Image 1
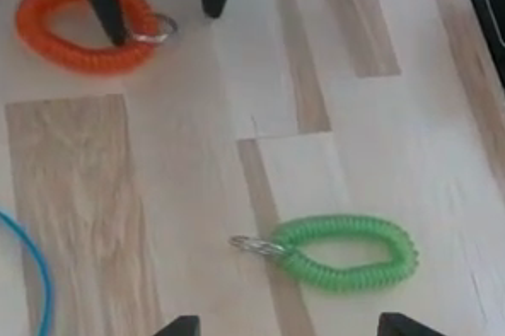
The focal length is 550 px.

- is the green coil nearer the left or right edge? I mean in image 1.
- Right.
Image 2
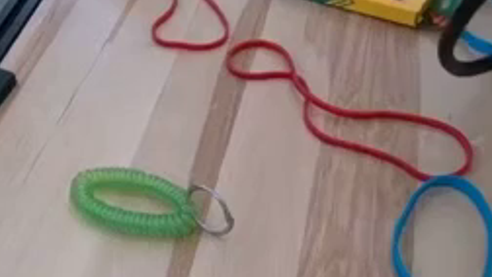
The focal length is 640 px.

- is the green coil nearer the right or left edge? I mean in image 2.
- Left.
